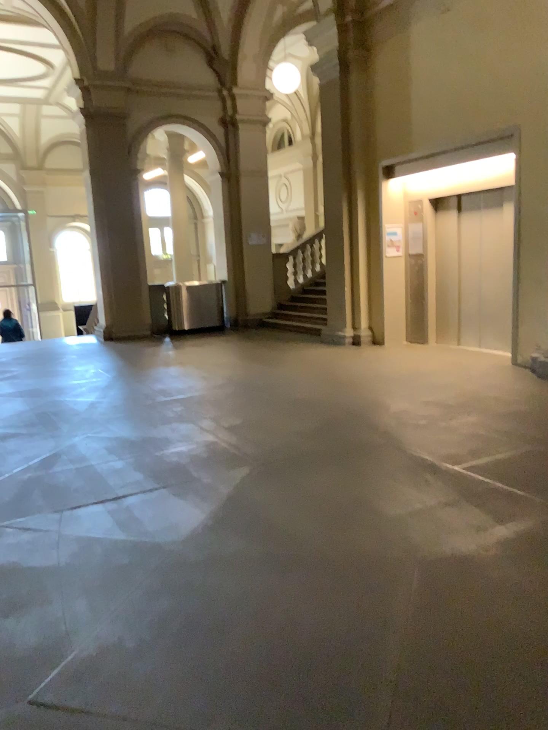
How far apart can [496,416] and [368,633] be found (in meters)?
3.15

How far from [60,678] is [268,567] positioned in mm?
989

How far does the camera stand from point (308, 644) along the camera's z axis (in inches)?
85.9

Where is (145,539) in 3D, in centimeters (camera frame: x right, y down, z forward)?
(-66, 90, 310)

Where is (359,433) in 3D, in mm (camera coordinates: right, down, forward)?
(656, 549, 4719)

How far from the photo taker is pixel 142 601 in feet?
8.24

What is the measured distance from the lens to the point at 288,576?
267 centimetres

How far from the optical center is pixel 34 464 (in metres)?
4.32

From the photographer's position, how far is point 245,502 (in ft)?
11.5

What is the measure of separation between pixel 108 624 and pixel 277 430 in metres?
2.67

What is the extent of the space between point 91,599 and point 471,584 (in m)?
1.59

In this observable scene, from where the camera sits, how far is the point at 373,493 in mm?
3545

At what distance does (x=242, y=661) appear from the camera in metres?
2.10

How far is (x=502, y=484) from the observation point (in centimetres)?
357

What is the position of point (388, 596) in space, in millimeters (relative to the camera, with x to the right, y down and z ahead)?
(459, 949, 2471)

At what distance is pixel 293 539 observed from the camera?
3020mm

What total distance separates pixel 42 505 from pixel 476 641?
255cm
